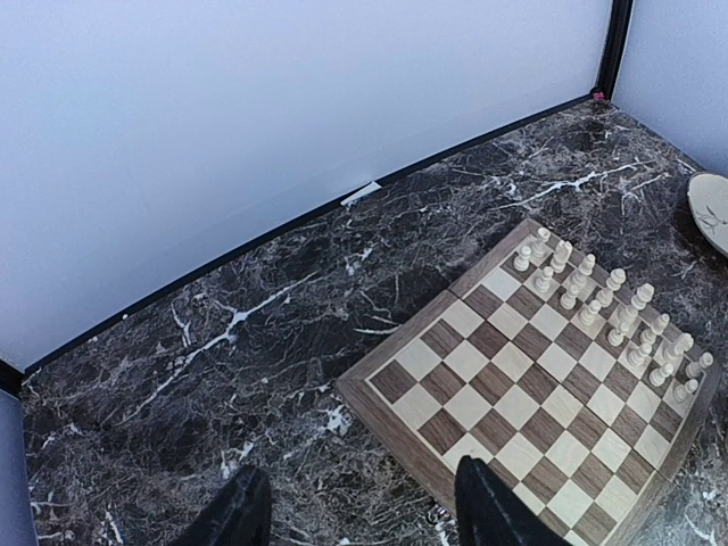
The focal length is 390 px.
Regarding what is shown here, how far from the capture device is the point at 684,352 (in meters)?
0.29

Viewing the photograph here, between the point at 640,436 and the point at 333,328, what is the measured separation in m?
0.32

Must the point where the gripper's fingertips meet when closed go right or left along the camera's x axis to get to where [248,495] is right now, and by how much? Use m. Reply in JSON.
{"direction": "left", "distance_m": 0.025}

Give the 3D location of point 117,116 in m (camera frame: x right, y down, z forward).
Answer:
(-0.234, -0.156, 0.316)

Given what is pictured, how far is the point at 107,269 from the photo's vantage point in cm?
42.1

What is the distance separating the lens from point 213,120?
0.37 metres

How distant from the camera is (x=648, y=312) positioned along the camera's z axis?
32.3 cm

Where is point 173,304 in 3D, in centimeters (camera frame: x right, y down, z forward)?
(-22.2, 3.7, 44.5)

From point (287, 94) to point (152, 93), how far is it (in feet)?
0.48

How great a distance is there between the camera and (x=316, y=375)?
1.212 feet

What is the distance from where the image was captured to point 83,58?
25.9 cm

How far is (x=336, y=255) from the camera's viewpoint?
1.493 feet

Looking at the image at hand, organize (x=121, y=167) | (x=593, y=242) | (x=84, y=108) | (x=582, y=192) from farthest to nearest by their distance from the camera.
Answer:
(x=582, y=192) → (x=593, y=242) → (x=121, y=167) → (x=84, y=108)

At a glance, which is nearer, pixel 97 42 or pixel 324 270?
pixel 97 42

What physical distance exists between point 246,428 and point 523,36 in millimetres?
639

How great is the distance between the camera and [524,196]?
18.57 inches

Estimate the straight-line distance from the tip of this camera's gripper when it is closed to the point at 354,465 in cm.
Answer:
24.8

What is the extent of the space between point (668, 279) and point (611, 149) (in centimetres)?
25.4

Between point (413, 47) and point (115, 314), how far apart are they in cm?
52.6

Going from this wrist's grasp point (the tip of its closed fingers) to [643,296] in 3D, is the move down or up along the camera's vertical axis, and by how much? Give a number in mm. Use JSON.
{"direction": "up", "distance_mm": 34}

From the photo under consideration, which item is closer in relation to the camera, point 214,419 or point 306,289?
point 214,419

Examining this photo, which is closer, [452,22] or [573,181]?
[452,22]

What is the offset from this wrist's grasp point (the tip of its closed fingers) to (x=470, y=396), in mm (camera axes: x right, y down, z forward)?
(96, 49, 218)

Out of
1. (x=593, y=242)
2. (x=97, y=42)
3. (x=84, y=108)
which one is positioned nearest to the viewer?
(x=97, y=42)

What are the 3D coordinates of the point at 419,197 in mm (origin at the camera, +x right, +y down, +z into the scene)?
(84, -100, 495)

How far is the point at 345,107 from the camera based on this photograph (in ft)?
1.45

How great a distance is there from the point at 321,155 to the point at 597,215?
1.206 feet
